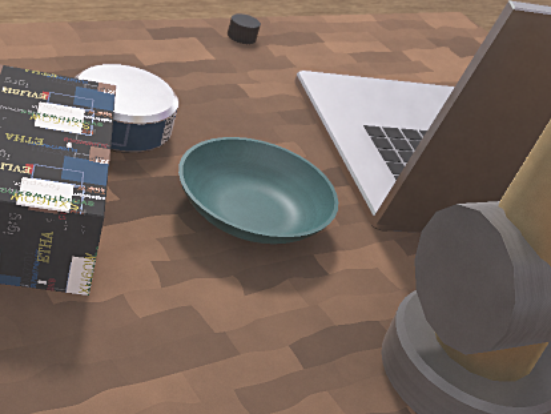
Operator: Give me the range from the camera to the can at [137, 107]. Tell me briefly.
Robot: Maybe 668 mm.
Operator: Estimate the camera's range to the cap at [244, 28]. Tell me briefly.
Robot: 877 mm or so.
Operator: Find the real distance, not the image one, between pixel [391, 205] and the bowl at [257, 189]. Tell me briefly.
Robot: I'd say 103 mm.
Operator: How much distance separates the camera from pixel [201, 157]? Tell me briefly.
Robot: Close to 664 mm.
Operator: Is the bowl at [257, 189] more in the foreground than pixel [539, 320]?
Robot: no
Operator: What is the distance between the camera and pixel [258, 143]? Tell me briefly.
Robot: Roughly 688 mm from the viewpoint.
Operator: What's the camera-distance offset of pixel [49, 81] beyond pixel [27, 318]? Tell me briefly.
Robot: 94 mm.
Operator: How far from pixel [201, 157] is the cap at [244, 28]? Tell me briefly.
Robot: Looks like 258 mm.
